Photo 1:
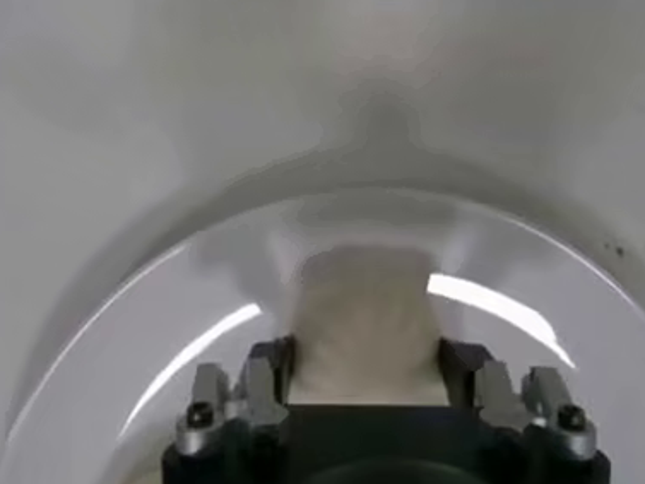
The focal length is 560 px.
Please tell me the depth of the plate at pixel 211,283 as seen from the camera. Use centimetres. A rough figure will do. 24
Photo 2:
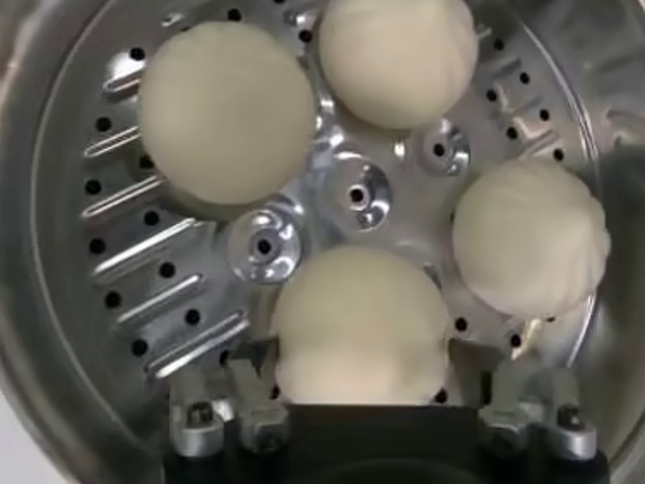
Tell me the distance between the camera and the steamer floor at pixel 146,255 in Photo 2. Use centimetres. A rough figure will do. 24
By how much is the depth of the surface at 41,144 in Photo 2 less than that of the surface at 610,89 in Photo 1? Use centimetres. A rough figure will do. 4
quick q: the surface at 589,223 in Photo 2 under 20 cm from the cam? no
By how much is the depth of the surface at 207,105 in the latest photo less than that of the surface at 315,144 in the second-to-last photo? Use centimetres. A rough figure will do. 3
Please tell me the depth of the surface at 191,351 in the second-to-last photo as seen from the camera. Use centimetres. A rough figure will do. 25
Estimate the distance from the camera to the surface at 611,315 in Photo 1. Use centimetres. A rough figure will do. 26
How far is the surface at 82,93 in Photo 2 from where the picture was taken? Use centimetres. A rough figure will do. 24
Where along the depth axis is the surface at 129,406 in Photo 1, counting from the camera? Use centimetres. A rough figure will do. 25
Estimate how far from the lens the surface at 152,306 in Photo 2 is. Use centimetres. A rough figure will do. 24
